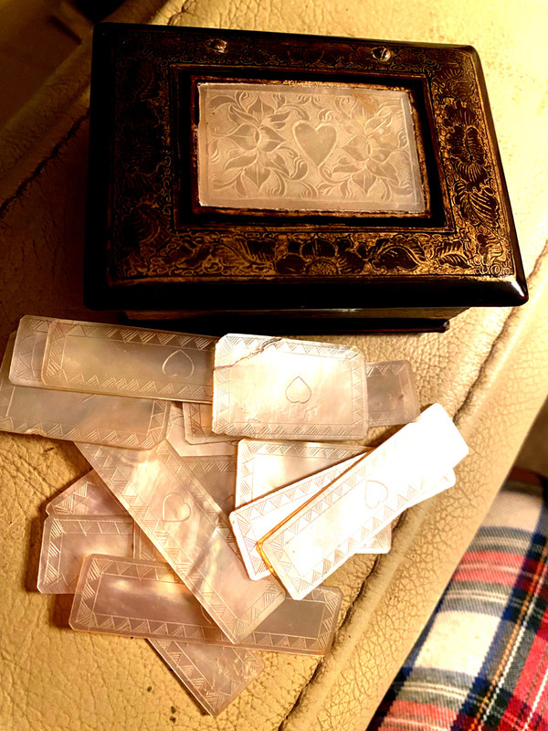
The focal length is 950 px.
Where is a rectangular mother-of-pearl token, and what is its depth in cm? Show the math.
Pixel: (185, 616)
Opposite edges: (76, 592), (333, 630)
Size in pixels = √((333 - 76)² + (630 - 592)²) = 260 px
Actual size ≈ 6.0 cm
Depth = focal length · actual size / size in pixels = 950 · 6.0 / 260 = 21.9 cm
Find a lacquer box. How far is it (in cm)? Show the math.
Pixel: (293, 181)
Opposite edges: (92, 155), (509, 210)
Size in pixels = √((509 - 92)² + (210 - 155)²) = 421 px
Actual size ≈ 9.1 cm
Depth = focal length · actual size / size in pixels = 950 · 9.1 / 421 = 20.5 cm
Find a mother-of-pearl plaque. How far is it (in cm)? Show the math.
Pixel: (309, 147)
Opposite edges: (197, 138), (418, 158)
Size in pixels = √((418 - 197)² + (158 - 138)²) = 222 px
Actual size ≈ 4.9 cm
Depth = focal length · actual size / size in pixels = 950 · 4.9 / 222 = 21.0 cm
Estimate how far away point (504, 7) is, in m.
0.261
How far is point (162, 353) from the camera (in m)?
0.221
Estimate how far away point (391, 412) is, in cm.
23.0
